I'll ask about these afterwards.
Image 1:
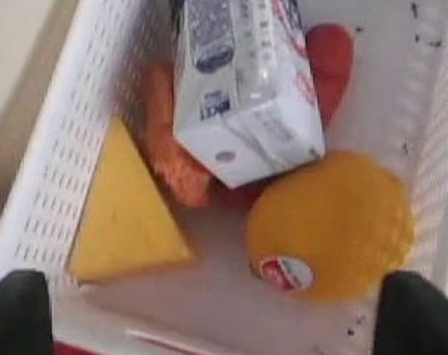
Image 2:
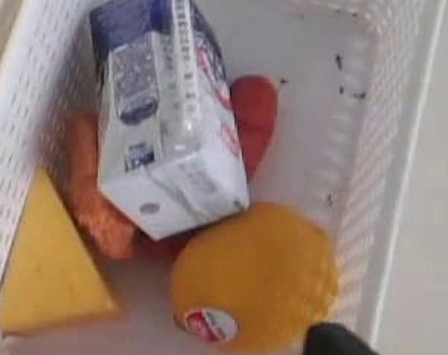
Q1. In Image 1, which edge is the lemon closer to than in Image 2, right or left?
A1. right

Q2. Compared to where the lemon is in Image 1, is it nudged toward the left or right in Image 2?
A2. left

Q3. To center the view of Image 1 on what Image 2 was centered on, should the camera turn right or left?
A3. right

